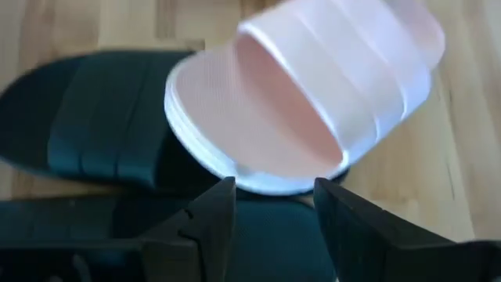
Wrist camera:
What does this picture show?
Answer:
A pale pink slide sandal rests on top of dark green footwear, with black gripper fingers at the bottom edge.
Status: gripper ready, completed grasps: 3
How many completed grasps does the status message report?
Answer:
The status message reports 3 completed grasps.
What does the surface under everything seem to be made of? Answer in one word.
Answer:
Wood
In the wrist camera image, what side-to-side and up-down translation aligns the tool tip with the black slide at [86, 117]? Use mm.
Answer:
left: 102, then up: 21
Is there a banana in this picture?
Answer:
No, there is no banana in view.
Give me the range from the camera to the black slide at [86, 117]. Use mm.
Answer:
139
